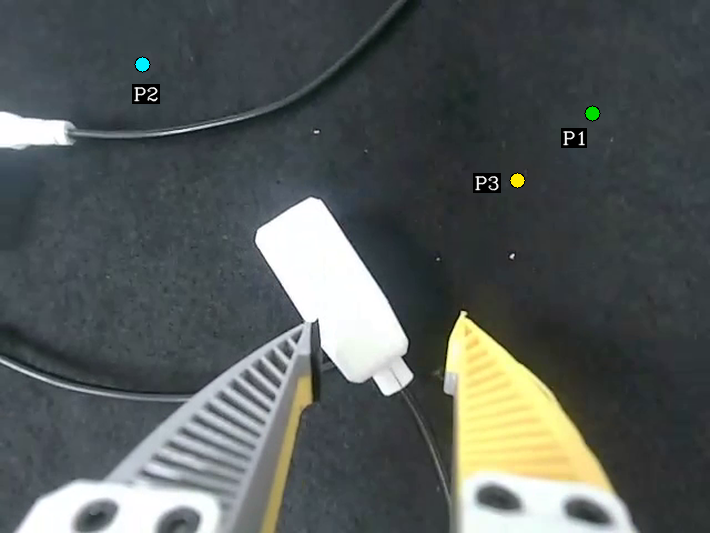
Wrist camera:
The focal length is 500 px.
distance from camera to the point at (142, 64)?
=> It's about 17.6 centimeters away.
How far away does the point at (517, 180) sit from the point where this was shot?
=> I'd estimate 15.6 centimeters.
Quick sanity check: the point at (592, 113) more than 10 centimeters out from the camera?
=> Yes.
